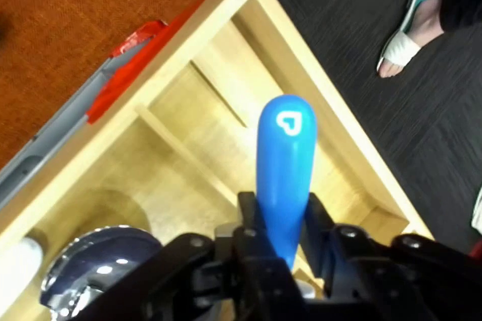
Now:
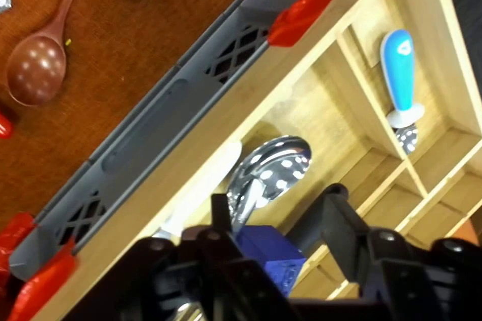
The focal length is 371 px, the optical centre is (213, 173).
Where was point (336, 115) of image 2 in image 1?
[200, 203]
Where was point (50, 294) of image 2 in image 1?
out of view
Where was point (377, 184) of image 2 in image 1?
hidden
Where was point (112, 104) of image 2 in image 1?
out of view
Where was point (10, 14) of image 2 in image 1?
out of view
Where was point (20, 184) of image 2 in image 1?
out of view
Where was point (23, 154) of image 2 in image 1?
out of view
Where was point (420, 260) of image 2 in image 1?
on the gripper
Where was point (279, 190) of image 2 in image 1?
hidden
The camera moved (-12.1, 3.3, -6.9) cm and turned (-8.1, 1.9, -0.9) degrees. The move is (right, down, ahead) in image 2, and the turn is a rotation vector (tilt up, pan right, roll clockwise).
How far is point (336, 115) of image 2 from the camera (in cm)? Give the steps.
Match in image 1: (200, 203)
Lens distortion: small
With the camera's turn undone = (200, 203) rotated by (8.1, -1.9, 0.9) degrees = (188, 150)
Parallax in x = 188 - 336 = -148 px
Pixels from centre = 188 - 213 = -25 px
Depth = (focal length * move right - pixels from centre * move ahead) / parallax = (371 * (-12.1) - (-25) * (-6.9)) / (-148) = (-4489.1 - 172.5) / (-148) = -4661.6 / (-148) = 31.5 cm
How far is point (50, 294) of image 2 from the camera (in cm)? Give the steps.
Match in image 1: out of view, so can't triangulate
Estimated depth ≈ 27.0 cm
